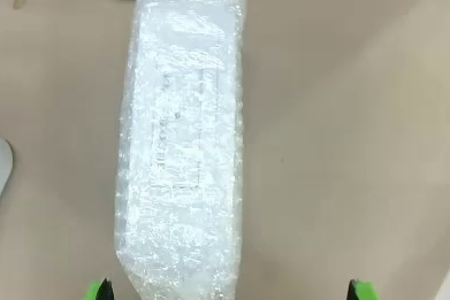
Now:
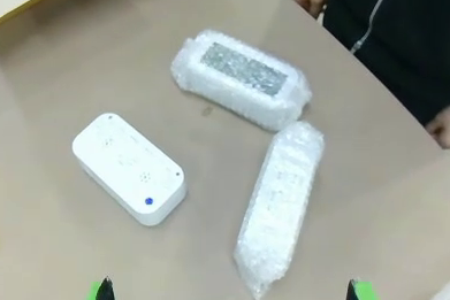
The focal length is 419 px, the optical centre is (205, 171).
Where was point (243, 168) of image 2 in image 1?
[103, 77]
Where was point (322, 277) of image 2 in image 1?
[298, 236]
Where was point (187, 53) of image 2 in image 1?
out of view
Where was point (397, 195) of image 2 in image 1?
[382, 58]
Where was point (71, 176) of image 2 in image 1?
out of view
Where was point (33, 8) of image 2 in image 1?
out of view
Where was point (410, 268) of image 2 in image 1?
[432, 176]
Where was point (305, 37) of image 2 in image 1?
out of view
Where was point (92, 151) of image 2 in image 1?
out of view
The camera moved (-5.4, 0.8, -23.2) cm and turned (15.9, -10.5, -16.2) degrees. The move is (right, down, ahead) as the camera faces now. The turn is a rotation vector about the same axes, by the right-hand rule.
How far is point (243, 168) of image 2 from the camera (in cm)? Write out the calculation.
In image 1: (103, 77)
Lens distortion: small
Corrected for the turn = (103, 77) rotated by (-15.9, 10.5, 16.2) degrees = (195, 182)
Disparity in x = 195 - 243 = -48 px
Pixels from centre = 195 - 205 = -10 px
Depth = (focal length · move right - pixels from centre · move ahead) / disparity = (419 · (-5.4) - (-10) · (-23.2)) / (-48) = (-2262.6 - 232) / (-48) = -2494.6 / (-48) = 52.0 cm
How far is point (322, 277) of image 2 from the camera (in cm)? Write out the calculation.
In image 1: (298, 236)
Lens distortion: too large to triangulate
Estimated depth ≈ 45.4 cm
